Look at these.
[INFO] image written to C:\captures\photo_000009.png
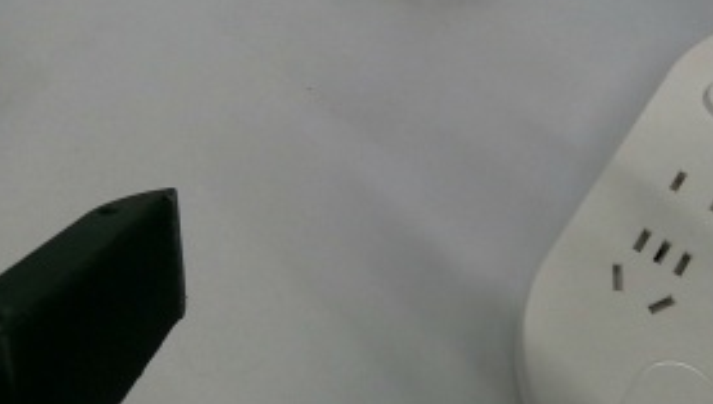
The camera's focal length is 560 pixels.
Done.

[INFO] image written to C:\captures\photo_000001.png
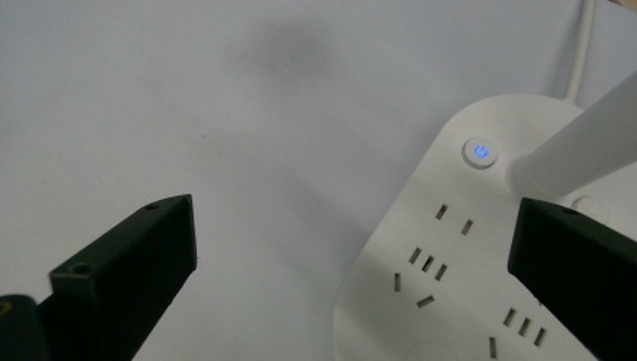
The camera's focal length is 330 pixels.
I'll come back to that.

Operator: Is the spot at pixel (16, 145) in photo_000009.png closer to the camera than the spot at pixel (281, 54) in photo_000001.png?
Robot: nope
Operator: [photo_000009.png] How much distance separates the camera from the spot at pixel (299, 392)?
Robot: 8 inches
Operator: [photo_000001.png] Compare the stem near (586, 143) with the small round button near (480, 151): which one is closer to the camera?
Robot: the stem
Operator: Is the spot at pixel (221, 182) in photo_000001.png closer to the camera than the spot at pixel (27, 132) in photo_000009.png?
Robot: yep
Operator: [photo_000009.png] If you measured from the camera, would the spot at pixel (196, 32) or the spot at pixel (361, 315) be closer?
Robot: the spot at pixel (361, 315)
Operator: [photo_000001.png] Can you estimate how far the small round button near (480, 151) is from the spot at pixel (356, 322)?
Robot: 4 inches
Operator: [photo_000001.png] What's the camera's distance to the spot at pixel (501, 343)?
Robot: 5 inches
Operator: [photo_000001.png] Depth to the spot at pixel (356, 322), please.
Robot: 5 inches
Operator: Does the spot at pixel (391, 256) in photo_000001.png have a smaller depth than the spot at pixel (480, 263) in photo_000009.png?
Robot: yep
